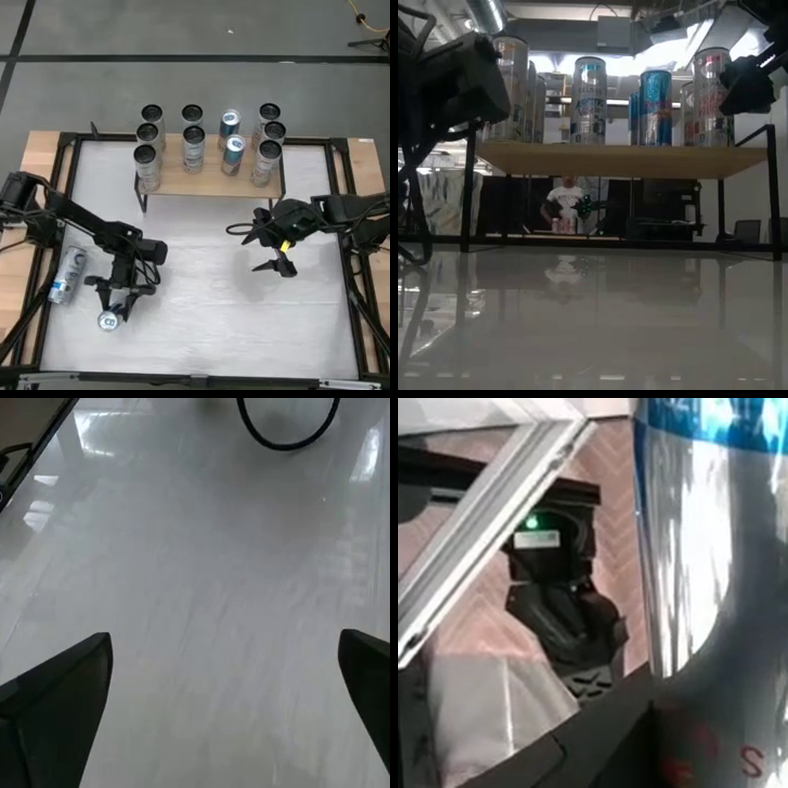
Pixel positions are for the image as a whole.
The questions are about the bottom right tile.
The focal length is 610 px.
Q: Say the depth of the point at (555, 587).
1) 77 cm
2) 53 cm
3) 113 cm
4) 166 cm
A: 2
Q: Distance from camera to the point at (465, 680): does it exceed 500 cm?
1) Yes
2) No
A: 2
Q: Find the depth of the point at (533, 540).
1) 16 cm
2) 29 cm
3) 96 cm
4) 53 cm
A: 4
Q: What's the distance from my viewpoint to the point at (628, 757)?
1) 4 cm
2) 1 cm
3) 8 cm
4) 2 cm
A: 3
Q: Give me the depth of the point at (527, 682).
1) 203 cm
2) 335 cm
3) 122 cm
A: 1
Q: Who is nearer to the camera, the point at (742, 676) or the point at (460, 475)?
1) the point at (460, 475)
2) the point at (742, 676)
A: 2
